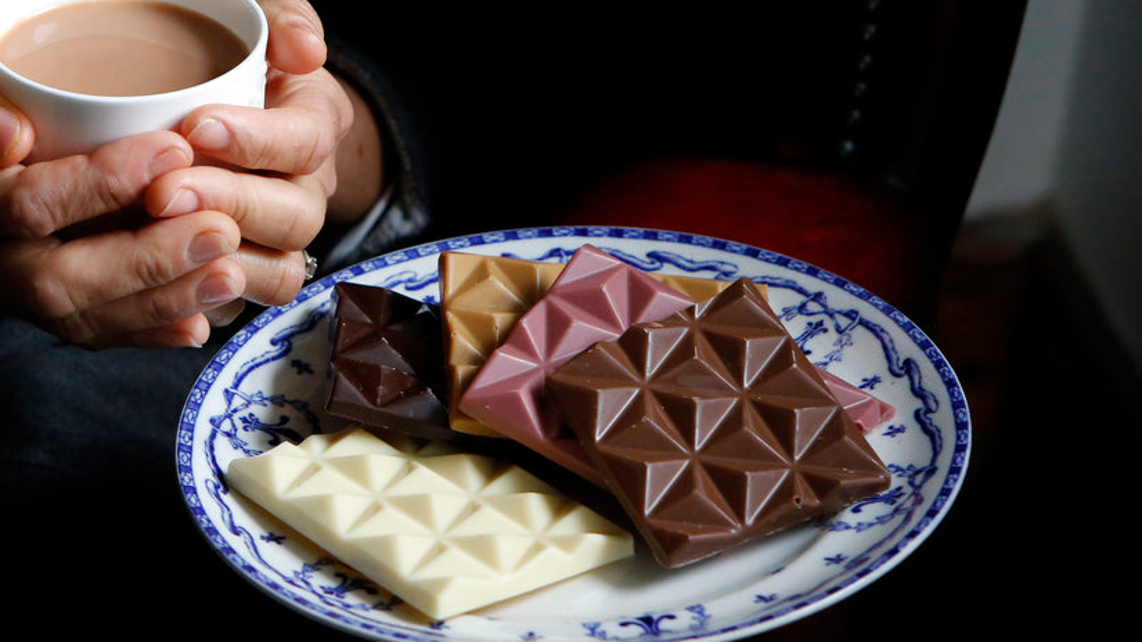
How far away does the white cup sit from the point where this was shot?
A: 180.9 cm B: 69.4 cm C: 112.0 cm
Answer: B
What's the camera depth reading for the blue and white plate?
A: 67.4 cm B: 140.8 cm C: 32.3 cm
Answer: A
Tell me the distance from the camera to the spot at (762, 370).
A: 71.0 cm B: 145.8 cm
Answer: A
Give me the depth of the spot at (335, 577).
A: 127.0 cm B: 68.5 cm
Answer: B
